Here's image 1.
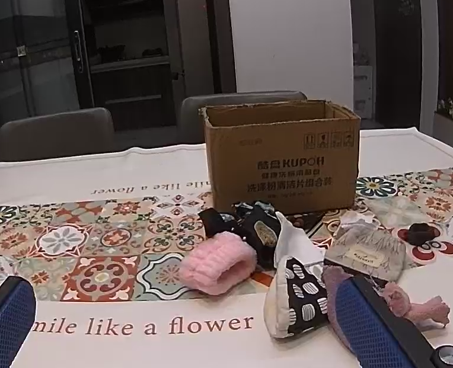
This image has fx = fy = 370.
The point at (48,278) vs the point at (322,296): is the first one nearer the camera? no
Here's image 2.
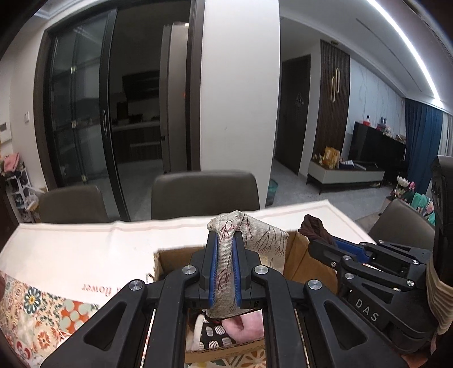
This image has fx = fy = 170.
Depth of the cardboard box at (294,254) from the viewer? As far as I can tell, the cardboard box at (294,254) is 28.1 cm from the camera.
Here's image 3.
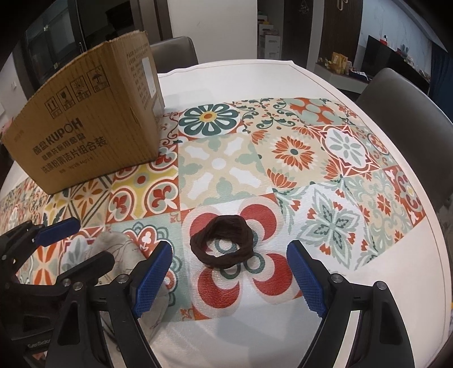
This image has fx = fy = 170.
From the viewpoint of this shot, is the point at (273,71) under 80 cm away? yes
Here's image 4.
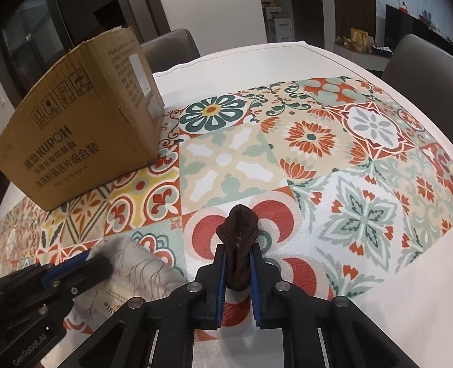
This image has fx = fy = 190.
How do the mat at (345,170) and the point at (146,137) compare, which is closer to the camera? Comparing the mat at (345,170) with the point at (146,137), the nearer to the camera is the mat at (345,170).
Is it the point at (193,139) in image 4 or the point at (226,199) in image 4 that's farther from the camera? Out of the point at (193,139) in image 4 and the point at (226,199) in image 4, the one further from the camera is the point at (193,139) in image 4.
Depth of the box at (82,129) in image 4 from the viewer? The camera sees the box at (82,129) in image 4 at a depth of 14.4 cm.
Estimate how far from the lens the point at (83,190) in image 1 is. The point at (83,190) in image 1 appears at a camera distance of 70.8 cm.
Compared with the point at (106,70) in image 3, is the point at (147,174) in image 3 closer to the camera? no
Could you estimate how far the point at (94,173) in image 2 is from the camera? The camera's distance to the point at (94,173) in image 2 comes out to 124.6 cm.
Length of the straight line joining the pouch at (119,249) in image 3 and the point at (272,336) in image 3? From the pouch at (119,249) in image 3 to the point at (272,336) in image 3 it is 14.1 cm.
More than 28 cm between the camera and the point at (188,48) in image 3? yes
